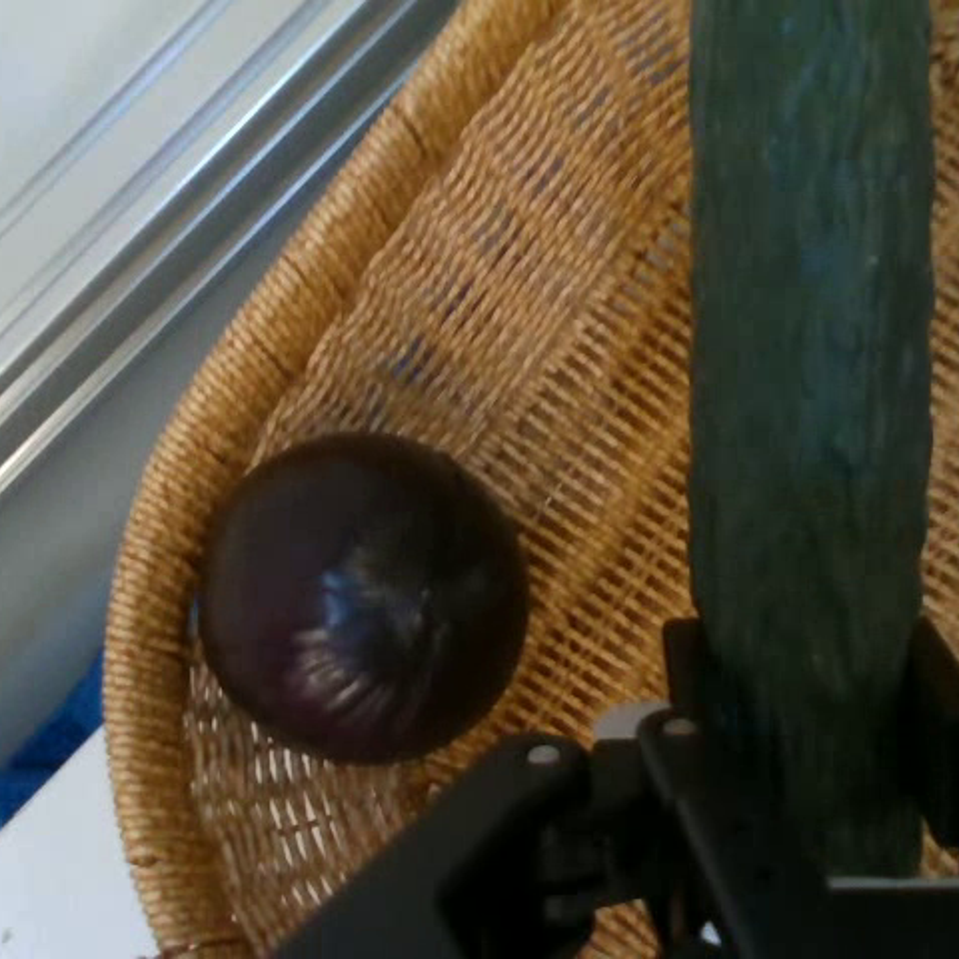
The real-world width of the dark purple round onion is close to 8 cm.
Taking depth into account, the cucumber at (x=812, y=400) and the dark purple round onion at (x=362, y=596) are 14 cm apart.
